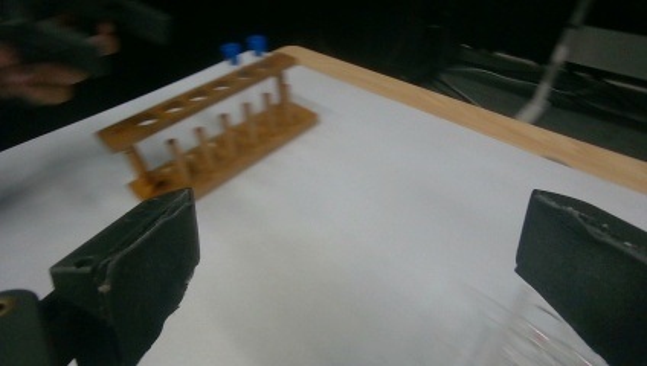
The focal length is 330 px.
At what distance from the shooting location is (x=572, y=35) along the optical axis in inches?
53.63

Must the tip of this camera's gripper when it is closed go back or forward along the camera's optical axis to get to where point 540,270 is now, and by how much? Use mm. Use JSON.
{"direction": "back", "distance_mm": 31}

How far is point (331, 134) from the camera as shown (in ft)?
1.45

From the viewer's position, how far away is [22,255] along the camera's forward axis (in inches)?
12.38

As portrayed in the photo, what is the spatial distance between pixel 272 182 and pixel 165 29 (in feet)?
0.60

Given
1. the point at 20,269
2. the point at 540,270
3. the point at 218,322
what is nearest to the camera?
the point at 540,270

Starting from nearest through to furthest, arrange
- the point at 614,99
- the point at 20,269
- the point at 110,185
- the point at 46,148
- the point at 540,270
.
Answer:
the point at 540,270 < the point at 20,269 < the point at 110,185 < the point at 46,148 < the point at 614,99

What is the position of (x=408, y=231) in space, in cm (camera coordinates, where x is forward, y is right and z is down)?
(32.4, 8.3, 4.7)

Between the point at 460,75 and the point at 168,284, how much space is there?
2078 millimetres

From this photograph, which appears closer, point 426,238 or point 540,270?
point 540,270

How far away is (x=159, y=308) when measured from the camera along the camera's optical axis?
7.2cm

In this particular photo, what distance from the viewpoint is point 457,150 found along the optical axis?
411mm

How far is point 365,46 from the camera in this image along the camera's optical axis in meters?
1.57

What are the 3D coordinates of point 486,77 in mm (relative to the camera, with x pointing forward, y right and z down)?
(1859, 919, -594)

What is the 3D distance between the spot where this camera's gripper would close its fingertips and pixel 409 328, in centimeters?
18.7

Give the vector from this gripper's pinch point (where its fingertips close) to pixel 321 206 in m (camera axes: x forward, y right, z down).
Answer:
(0.238, -0.011, 0.019)

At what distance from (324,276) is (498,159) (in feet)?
0.85

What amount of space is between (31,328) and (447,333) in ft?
0.86

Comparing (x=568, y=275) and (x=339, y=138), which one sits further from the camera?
(x=339, y=138)

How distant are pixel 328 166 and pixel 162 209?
324mm

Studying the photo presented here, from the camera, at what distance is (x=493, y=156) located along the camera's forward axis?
401 mm

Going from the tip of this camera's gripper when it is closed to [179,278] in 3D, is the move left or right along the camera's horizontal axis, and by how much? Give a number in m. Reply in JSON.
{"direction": "left", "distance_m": 0.043}

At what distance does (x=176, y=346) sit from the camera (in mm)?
249

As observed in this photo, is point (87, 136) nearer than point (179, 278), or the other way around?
point (179, 278)

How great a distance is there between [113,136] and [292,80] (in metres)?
0.32

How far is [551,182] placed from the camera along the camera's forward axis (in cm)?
36.6

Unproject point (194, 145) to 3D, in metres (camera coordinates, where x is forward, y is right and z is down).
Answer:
(0.431, -0.167, -0.048)
